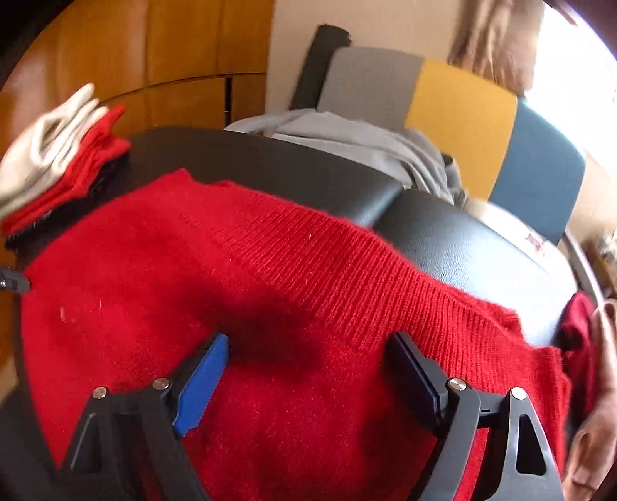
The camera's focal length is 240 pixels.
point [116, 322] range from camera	4.3 in
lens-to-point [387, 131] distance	26.6 in
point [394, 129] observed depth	28.3 in
